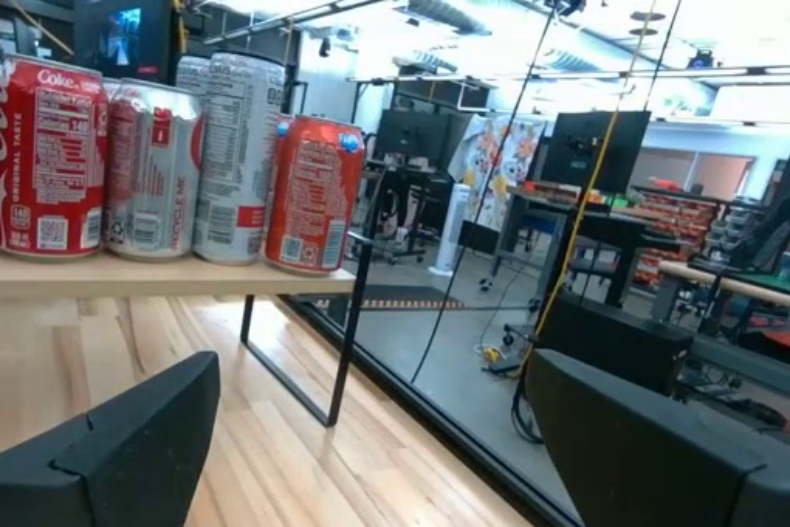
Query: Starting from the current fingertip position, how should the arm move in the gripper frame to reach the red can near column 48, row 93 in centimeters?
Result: Left 18.1 cm / up 5.6 cm / forward 22.2 cm.
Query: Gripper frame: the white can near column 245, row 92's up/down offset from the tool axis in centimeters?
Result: Up 5.7 cm.
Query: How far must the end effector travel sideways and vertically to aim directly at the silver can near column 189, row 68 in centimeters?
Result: Left 12.3 cm / up 7.4 cm.
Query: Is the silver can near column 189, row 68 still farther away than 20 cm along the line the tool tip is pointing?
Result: Yes.
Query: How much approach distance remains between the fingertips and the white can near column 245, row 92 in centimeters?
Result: About 28.6 cm.
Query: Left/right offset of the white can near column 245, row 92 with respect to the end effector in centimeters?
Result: Left 7.4 cm.
